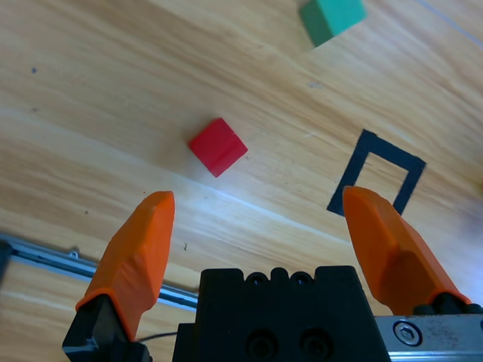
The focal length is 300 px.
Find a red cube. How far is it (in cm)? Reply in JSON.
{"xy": [216, 146], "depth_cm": 27.5}
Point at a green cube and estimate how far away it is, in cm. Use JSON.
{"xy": [326, 18], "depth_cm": 26.9}
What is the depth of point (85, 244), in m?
0.29
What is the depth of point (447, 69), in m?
0.35
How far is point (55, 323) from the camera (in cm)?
30.1
